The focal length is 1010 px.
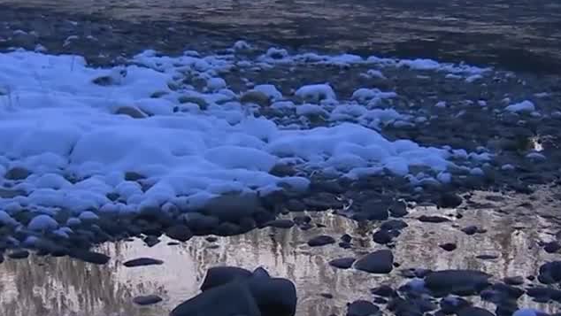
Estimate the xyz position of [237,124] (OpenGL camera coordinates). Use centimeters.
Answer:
(-36, 29, -868)

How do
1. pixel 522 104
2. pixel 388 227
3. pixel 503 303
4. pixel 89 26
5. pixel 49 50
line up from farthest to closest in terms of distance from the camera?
pixel 89 26 → pixel 49 50 → pixel 522 104 → pixel 388 227 → pixel 503 303

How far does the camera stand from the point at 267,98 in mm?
9854

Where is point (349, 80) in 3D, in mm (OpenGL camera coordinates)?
(770, 871, -11283)

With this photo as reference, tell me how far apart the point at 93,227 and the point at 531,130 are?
170 inches

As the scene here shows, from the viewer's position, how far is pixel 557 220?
6.50m

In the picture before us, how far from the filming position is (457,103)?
33.1ft

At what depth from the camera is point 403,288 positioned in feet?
17.6

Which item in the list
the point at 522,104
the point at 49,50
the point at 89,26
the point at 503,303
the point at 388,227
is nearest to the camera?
the point at 503,303

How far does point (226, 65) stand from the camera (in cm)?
1188

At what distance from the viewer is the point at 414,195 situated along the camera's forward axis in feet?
23.2

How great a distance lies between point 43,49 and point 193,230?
6.79m

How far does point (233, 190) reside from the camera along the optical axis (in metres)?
6.98

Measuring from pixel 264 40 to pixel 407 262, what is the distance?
30.7 feet

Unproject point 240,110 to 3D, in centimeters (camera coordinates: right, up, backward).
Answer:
(-36, 43, -925)

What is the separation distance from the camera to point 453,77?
38.3 feet

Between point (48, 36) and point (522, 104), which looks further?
point (48, 36)

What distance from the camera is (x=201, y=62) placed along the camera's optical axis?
1185cm

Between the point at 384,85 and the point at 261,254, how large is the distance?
5305 mm

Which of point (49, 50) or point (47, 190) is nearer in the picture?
point (47, 190)

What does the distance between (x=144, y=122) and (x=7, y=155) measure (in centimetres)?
120

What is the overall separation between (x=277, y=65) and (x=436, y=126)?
3.63 metres

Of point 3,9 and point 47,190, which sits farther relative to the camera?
point 3,9
